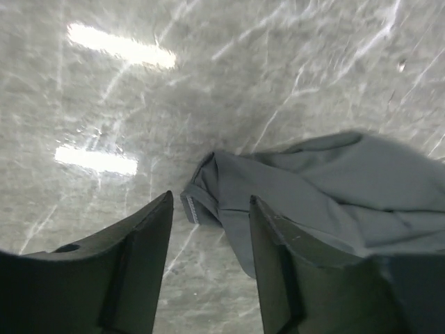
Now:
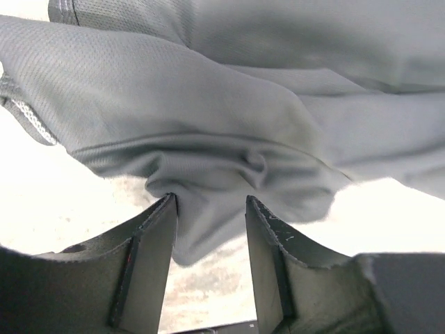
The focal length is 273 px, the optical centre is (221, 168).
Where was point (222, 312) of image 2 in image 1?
out of view
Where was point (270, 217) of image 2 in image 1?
on the gripper
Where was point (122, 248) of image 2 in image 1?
on the gripper
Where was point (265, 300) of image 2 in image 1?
on the gripper
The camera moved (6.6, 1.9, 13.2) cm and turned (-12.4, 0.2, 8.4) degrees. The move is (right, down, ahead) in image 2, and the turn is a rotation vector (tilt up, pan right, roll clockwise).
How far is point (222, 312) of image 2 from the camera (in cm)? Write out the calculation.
Same point in image 1: out of view, so can't triangulate
Depth ≈ 26.8 cm
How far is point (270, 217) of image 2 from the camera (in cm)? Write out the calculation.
Same point in image 1: it moves with the camera, so can't triangulate
Depth ≈ 10.9 cm
